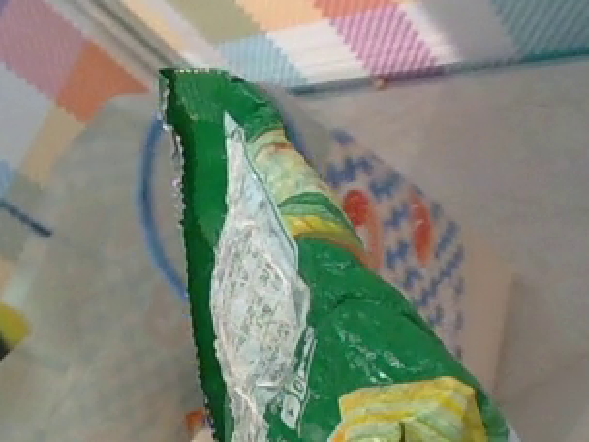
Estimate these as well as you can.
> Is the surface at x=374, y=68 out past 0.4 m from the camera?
Yes
